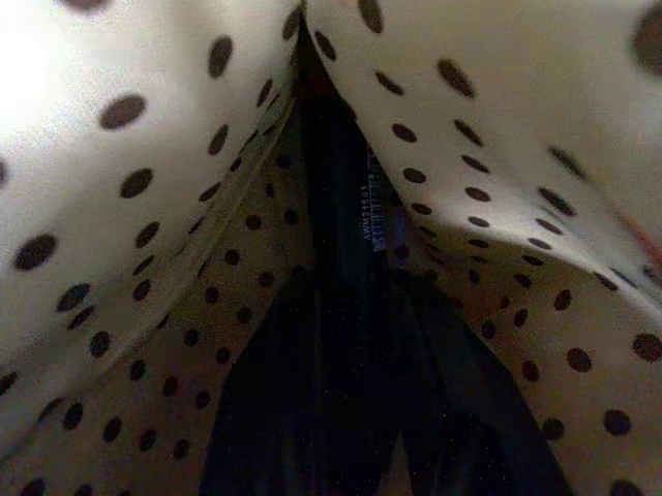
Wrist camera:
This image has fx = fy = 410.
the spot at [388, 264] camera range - 9.0 cm
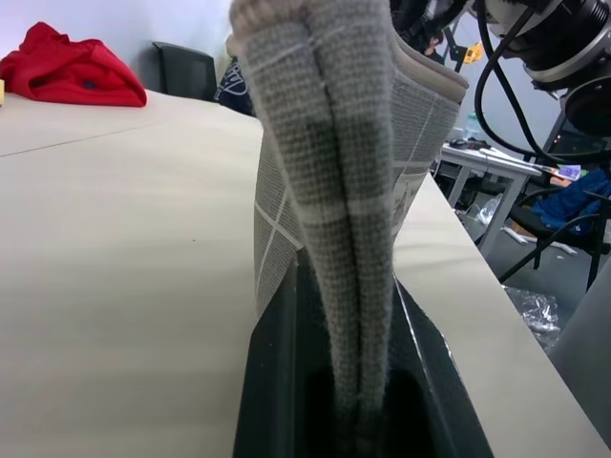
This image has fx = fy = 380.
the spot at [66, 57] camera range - 50.8 cm
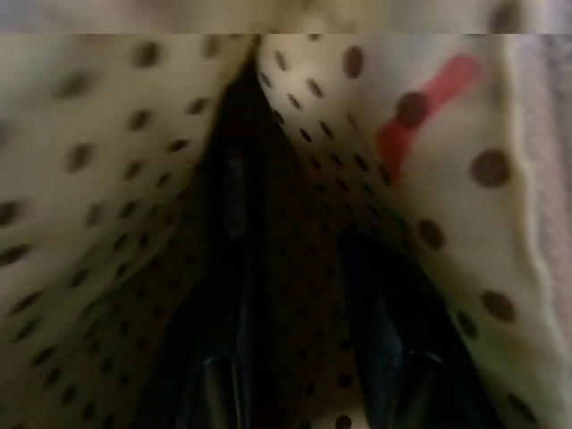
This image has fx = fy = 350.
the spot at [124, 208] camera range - 7.3 cm
